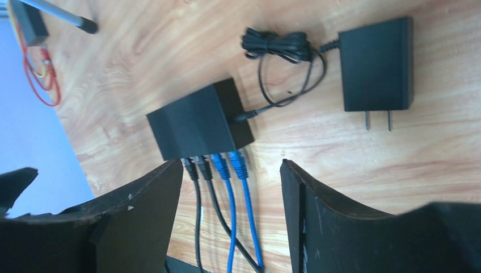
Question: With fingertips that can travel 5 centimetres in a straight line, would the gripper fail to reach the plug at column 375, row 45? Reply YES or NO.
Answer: YES

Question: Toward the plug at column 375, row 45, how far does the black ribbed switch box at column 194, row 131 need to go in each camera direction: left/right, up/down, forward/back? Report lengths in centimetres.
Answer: 11.9 centimetres to the right, 4.4 centimetres up, 12.7 centimetres back

